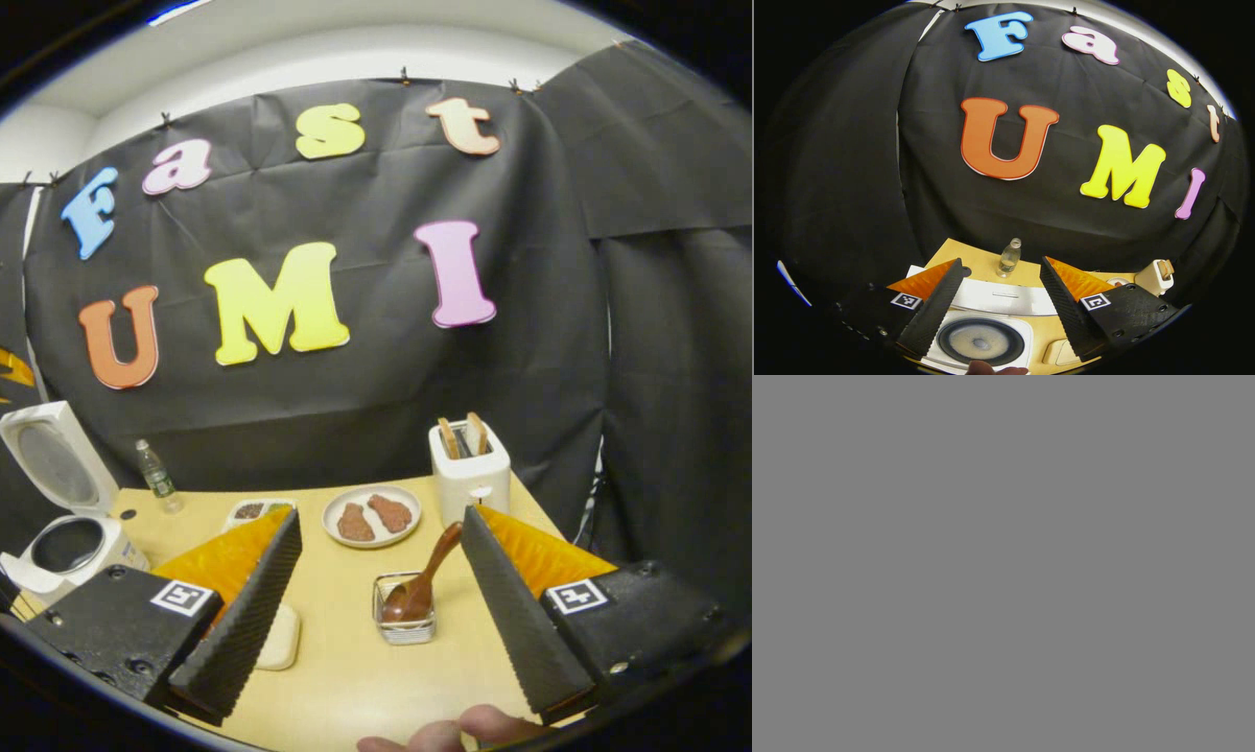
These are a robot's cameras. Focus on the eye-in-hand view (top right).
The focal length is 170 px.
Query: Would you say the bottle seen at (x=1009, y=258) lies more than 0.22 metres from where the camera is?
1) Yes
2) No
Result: 1)
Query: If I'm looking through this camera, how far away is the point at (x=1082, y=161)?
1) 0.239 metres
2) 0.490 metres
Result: 2)
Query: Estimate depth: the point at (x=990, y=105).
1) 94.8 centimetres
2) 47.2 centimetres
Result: 2)
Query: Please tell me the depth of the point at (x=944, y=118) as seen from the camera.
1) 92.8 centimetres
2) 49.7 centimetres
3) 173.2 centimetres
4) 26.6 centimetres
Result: 2)
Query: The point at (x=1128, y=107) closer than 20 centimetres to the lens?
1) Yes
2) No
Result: 2)
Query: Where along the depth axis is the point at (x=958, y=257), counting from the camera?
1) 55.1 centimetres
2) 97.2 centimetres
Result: 1)
